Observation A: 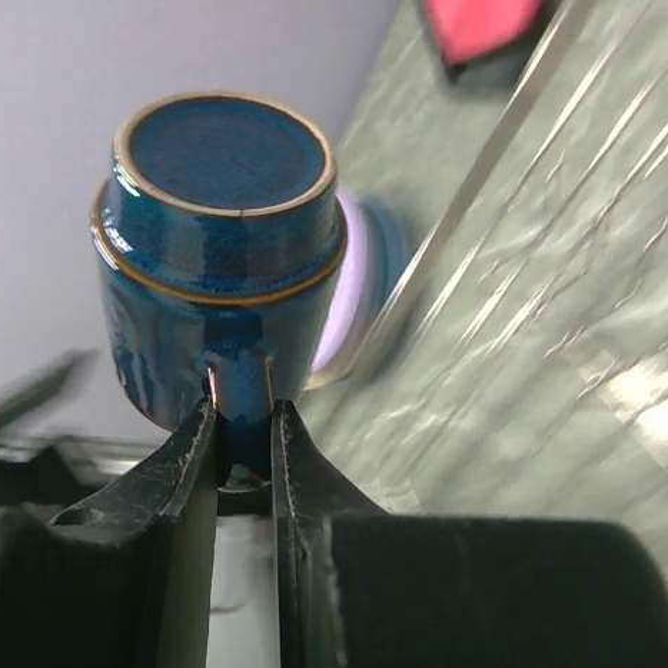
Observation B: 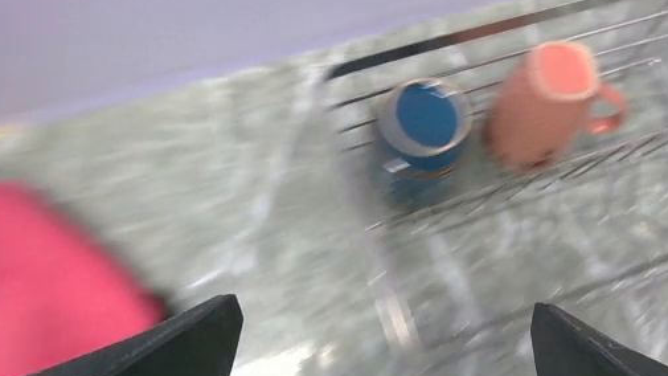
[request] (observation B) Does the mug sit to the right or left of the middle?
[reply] right
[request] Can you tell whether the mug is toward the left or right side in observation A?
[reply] left
